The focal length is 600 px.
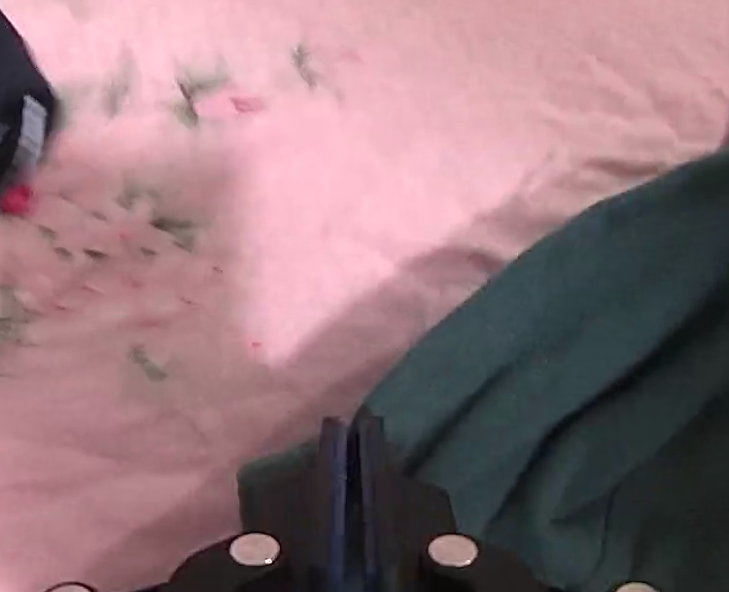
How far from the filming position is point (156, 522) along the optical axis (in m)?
0.166

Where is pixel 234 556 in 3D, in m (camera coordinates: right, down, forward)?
(-0.017, 0.035, 0.075)

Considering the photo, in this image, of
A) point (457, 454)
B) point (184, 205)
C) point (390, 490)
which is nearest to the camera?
point (390, 490)

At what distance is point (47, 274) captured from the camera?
18.3 centimetres

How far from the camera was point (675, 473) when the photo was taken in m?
0.175

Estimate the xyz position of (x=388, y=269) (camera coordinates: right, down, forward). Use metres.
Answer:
(0.008, -0.008, 0.192)

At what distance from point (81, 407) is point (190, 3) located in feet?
0.527

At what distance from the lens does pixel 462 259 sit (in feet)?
0.638

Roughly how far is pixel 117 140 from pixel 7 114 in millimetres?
43

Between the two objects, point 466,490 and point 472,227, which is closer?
point 466,490

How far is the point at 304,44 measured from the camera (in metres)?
0.213

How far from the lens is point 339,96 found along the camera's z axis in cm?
20.8

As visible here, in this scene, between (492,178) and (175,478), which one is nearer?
(175,478)

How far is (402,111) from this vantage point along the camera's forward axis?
0.683ft

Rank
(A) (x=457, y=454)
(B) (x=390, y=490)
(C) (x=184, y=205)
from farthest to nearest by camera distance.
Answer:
1. (C) (x=184, y=205)
2. (A) (x=457, y=454)
3. (B) (x=390, y=490)

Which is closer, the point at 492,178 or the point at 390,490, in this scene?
the point at 390,490

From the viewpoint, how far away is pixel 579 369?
169 mm

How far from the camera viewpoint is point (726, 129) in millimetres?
216

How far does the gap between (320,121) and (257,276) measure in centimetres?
6.0

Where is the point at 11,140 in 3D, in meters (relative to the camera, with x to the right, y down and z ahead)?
(-0.125, -0.055, 0.182)

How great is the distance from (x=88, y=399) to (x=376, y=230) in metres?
0.108

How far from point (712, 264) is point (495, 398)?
0.085m

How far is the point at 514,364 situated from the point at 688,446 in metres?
0.075
